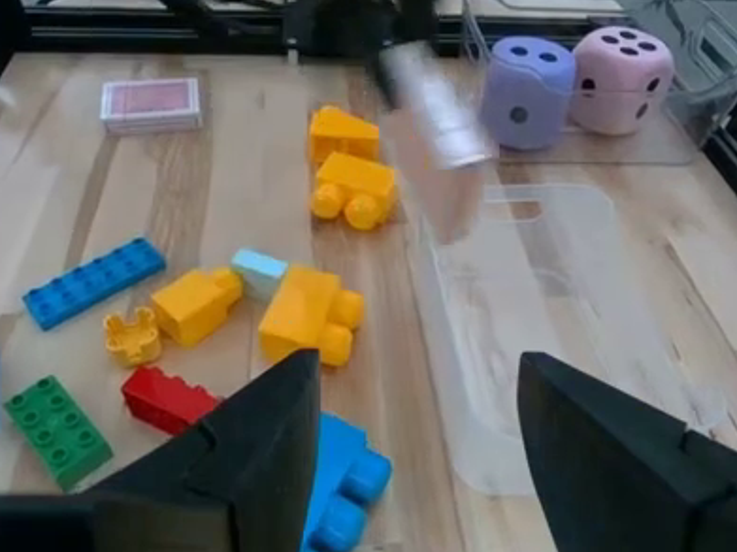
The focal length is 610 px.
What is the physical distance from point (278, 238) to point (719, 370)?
0.35 m

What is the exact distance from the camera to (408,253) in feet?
1.64

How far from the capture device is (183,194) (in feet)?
1.73

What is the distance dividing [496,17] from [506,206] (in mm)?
345

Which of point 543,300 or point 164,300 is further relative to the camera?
point 543,300

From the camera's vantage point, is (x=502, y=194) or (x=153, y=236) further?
(x=502, y=194)

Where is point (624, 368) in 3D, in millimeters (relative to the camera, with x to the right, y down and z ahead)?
(182, 65, 436)

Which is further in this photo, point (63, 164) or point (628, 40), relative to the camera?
point (628, 40)

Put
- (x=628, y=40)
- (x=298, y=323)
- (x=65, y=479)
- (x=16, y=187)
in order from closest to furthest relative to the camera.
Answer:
(x=65, y=479)
(x=298, y=323)
(x=16, y=187)
(x=628, y=40)

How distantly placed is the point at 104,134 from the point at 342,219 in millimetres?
252

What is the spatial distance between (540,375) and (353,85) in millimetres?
620

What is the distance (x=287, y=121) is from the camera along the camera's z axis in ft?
2.02

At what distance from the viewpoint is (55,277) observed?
1.435 ft

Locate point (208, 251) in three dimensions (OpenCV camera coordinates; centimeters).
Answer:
(-12.7, -1.9, 48.6)

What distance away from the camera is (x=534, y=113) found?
0.57 meters

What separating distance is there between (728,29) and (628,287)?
11.88 inches

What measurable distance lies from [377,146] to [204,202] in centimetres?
16.1

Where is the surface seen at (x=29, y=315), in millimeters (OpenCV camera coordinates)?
(-240, 28, 430)

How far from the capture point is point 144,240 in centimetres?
47.2

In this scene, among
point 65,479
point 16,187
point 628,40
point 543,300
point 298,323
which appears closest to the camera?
point 65,479

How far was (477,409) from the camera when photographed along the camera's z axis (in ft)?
1.32

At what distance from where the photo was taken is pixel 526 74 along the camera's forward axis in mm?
553

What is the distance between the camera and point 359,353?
42.9 cm
